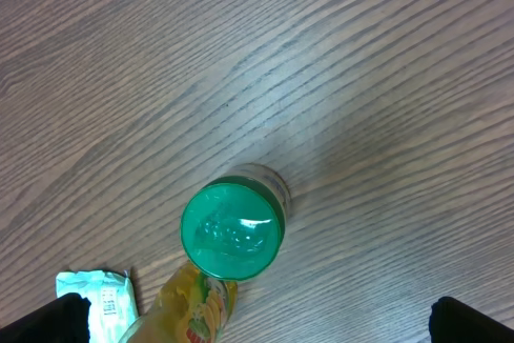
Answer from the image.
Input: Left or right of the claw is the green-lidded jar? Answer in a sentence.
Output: It's left for the green-lidded jar.
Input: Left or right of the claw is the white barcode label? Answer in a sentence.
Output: It's left for the white barcode label.
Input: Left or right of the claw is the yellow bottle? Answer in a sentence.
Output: It's left for the yellow bottle.
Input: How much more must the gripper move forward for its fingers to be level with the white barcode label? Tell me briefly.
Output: Approximately 6.6 in.
